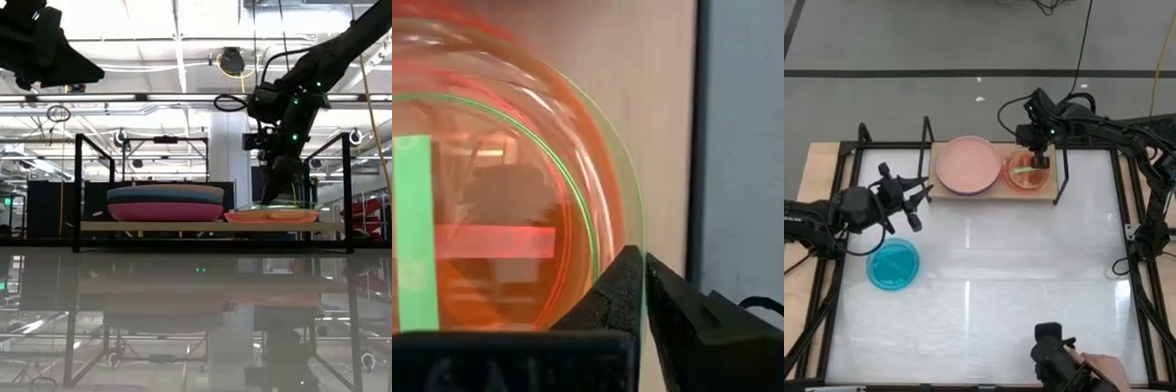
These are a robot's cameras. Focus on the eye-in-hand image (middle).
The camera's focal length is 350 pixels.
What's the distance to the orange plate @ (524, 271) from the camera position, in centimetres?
13.5 cm
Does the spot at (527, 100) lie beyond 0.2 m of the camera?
no
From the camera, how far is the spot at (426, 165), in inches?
5.0 in
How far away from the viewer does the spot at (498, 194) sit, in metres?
0.133 m
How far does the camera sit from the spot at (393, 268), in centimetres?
12.5 cm
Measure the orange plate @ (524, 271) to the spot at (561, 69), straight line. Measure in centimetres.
8.0 cm
